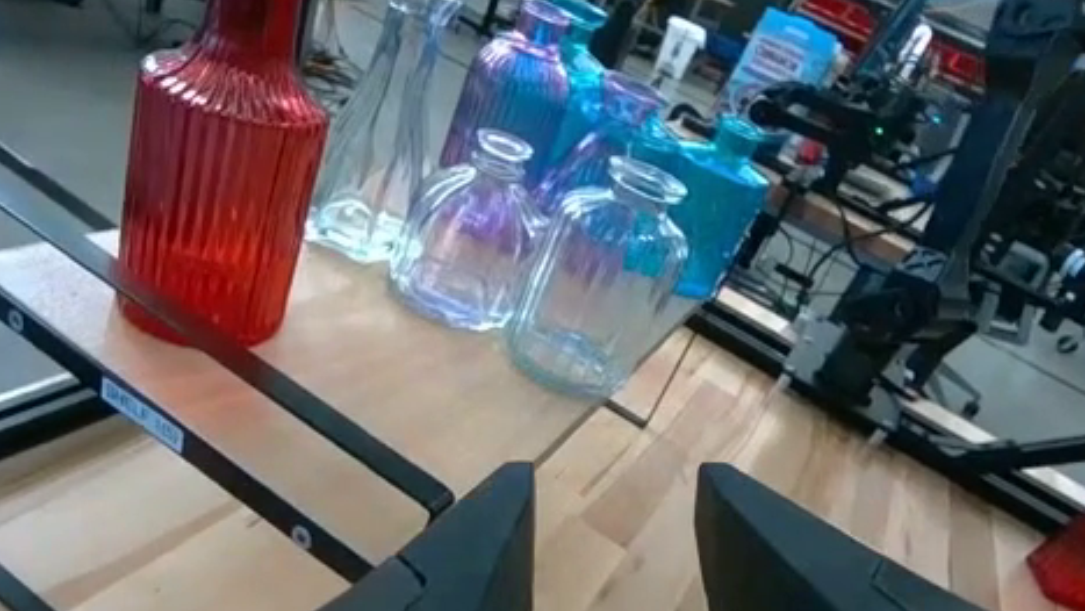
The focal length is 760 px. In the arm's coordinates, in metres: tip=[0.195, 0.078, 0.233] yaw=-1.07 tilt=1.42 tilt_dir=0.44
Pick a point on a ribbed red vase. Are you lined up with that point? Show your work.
Ribbed red vase: at (228, 152)
Spot straight below the gripper: below the picture
Error right in the picture ≈ -0.110 m
Error up in the picture ≈ 0.147 m
Picture right, in the arm's axes = (cos(yaw), sin(yaw)) = (cos(-1.07), sin(-1.07)) = (0.480, -0.877)
Picture up, in the arm's axes = (-sin(yaw), cos(yaw)) = (0.877, 0.480)
Move = error right * picture right + error up * picture up = -0.110 * (0.480, -0.877) + 0.147 * (0.877, 0.480) = (0.076, 0.167) m
Target = tip + move = (0.195, 0.078) + (0.076, 0.167) = (0.271, 0.245) m
Length of the move = sqrt(0.076^2 + 0.167^2) = 0.183 m
Lined up (within 0.02 m)? 0.183 >= 0.02, so no
